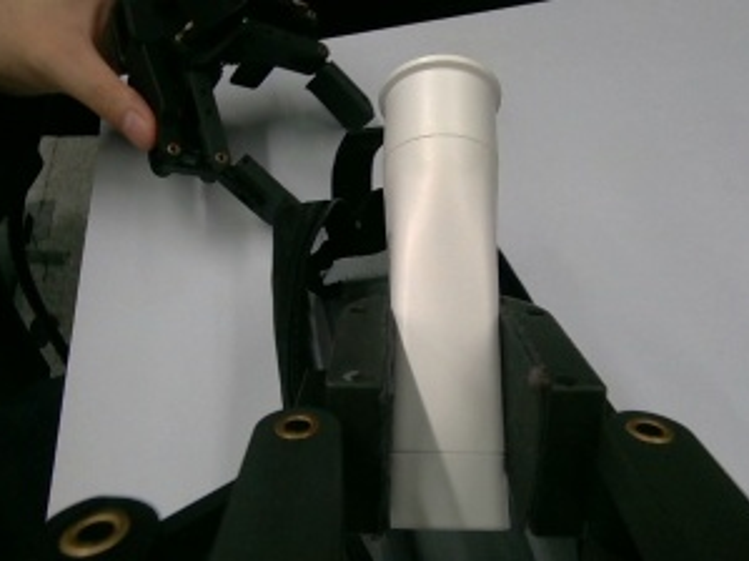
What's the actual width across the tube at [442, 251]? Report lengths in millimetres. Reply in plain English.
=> For the tube at [442, 251], the width is 19 mm.
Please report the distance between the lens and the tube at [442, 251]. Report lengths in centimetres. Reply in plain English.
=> From the lens, the tube at [442, 251] is about 9.7 cm away.
